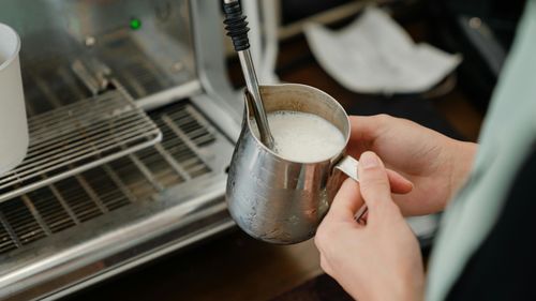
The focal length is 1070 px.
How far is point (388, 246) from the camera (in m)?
0.76
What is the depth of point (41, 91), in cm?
103.0
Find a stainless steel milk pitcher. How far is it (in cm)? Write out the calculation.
Position in the image: (282, 180)
Endpoints: (265, 240), (308, 86)
Size in pixels = √((308 - 265)² + (240 - 86)²) = 160 px
True size ≈ 12.2 cm
Depth = focal length × true size / size in pixels = 1070 × 12.2 / 160 = 81.6 cm
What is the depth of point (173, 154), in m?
1.04
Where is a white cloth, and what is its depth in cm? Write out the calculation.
Position in the image: (378, 56)
Endpoints: (308, 41), (451, 71)
Size in pixels = √((451 - 308)² + (71 - 41)²) = 146 px
True size ≈ 19.4 cm
Depth = focal length × true size / size in pixels = 1070 × 19.4 / 146 = 142.2 cm
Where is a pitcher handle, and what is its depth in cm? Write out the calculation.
Position in the image: (352, 174)
Endpoints: (345, 155), (361, 222)
Size in pixels = √((361 - 345)² + (222 - 155)²) = 69 px
True size ≈ 5.1 cm
Depth = focal length × true size / size in pixels = 1070 × 5.1 / 69 = 79.1 cm
